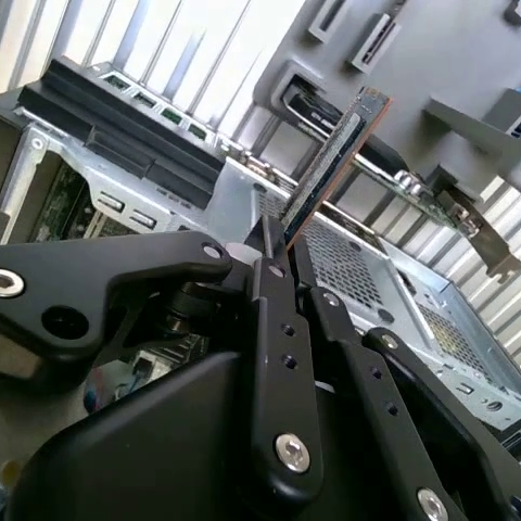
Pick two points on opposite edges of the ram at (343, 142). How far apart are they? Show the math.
Real span ~ 5.4 cm
Edges: (284, 232), (377, 92)
Span in the image = sqrt((377 - 284)**2 + (232 - 92)**2) = 168 px
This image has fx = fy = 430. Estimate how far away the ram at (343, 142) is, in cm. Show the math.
Depth = focal length * real span / span in the image = 430 * 5.4 / 168 = 13.8 cm
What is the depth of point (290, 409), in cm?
7.1
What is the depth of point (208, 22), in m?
0.296
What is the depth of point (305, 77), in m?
0.279
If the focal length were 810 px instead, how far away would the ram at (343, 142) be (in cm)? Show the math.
Depth = focal length * real span / span in the image = 810 * 5.4 / 168 = 26.0 cm
